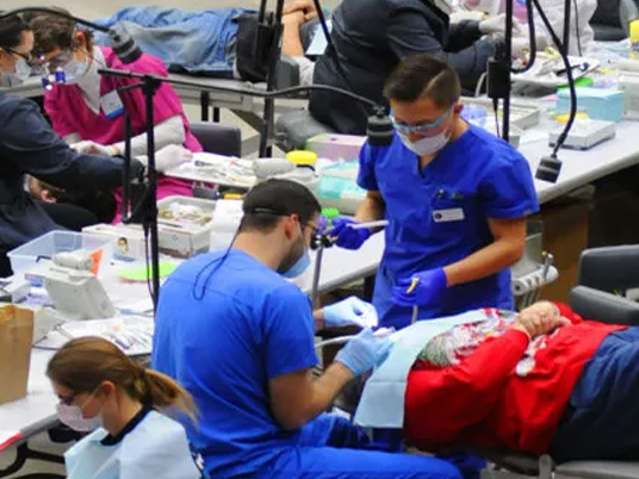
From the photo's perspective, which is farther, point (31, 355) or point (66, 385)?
point (31, 355)

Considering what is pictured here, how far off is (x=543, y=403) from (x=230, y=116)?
1008cm

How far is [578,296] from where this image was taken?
32.0 ft

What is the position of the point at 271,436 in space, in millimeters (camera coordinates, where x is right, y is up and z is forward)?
(-108, -443, 8398)

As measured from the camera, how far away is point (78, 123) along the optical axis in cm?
1289

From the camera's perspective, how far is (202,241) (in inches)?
424

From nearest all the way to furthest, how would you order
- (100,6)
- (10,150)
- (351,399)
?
1. (351,399)
2. (10,150)
3. (100,6)

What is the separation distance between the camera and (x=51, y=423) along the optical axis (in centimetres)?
875

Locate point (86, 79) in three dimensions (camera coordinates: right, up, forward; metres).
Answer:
(-0.78, 0.54, 12.57)

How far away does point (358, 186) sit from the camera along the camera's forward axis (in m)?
11.2

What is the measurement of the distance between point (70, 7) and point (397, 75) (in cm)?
1317

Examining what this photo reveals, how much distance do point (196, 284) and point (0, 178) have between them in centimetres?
324

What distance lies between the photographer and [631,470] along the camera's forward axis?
8374 millimetres

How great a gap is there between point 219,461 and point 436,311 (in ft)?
5.59

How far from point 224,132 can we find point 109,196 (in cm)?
56

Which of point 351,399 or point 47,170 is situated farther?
point 47,170

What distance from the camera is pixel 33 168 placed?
11.4 metres

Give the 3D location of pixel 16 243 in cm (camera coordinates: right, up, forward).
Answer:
(-93, -1, 1145)

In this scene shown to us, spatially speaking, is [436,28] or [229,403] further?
[436,28]

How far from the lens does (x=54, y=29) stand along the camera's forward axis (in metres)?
11.9

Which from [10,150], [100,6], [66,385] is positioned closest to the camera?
[66,385]

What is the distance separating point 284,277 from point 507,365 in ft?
1.85

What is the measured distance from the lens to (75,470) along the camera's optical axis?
7868mm
